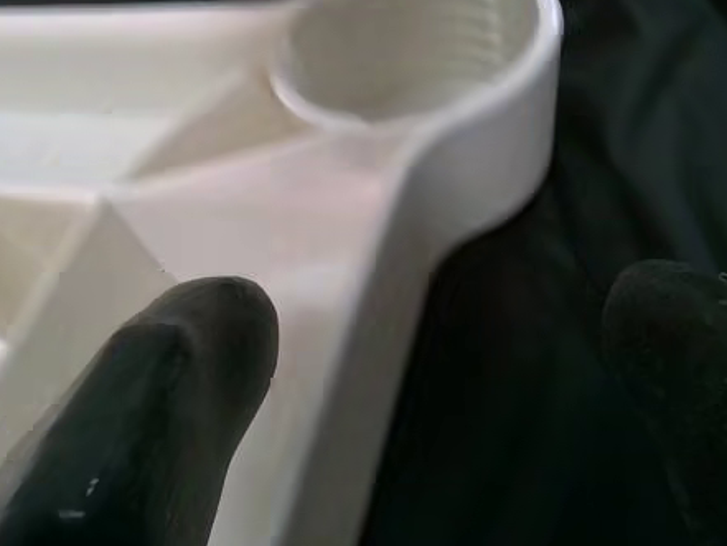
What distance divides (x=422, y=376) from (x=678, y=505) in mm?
47

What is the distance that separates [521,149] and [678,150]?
0.033 metres

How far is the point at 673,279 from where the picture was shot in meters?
0.087

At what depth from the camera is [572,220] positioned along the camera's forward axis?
13.0 cm

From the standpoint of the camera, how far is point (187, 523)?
68mm

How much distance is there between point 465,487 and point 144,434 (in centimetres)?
6.2

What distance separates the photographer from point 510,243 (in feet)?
0.430

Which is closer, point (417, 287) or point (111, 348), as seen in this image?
point (111, 348)

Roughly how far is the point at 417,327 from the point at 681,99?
0.245ft

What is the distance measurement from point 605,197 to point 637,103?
0.026m

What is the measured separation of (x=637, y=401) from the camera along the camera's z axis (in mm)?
94

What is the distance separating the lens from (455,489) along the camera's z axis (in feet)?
0.355

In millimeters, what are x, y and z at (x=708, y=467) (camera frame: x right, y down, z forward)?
(37, 21, 72)

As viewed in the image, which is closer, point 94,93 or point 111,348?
point 111,348

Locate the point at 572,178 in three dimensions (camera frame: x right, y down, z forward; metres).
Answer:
(0.043, -0.019, 0.135)

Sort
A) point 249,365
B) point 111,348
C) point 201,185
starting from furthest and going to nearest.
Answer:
point 201,185 → point 249,365 → point 111,348

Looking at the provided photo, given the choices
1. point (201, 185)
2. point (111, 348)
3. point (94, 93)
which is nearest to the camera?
point (111, 348)

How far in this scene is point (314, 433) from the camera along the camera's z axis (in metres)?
0.094

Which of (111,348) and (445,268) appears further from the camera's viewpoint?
(445,268)

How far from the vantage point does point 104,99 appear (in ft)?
0.554

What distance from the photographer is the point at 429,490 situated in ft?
0.359

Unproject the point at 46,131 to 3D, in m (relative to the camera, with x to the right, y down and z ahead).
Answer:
(-0.082, -0.037, 0.174)
